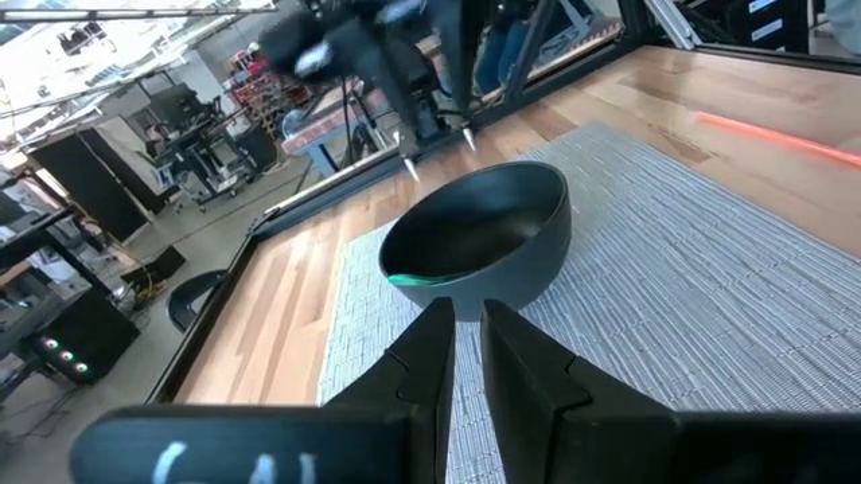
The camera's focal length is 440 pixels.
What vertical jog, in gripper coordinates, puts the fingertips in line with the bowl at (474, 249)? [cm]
down 7.8 cm
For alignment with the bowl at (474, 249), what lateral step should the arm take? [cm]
right 2.4 cm
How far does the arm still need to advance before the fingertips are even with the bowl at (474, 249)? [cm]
approximately 26.3 cm
